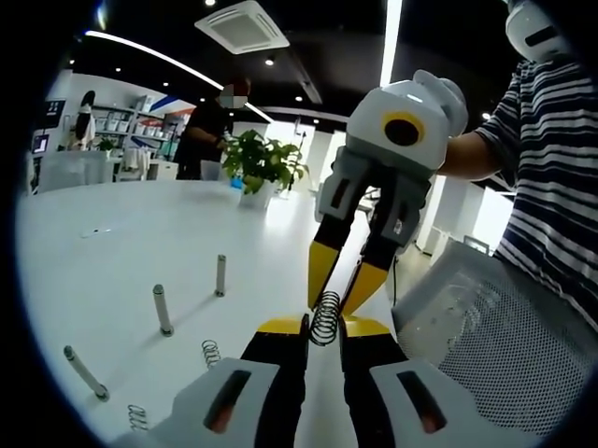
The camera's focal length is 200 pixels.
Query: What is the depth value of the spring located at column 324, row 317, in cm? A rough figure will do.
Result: 12
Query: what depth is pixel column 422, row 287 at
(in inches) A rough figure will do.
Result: 12
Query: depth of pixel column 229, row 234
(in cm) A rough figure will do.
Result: 45
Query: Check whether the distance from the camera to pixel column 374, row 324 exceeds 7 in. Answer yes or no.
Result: no
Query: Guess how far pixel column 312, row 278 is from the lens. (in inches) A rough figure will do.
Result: 5
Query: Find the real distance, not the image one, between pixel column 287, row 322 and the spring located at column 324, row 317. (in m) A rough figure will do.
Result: 0.03
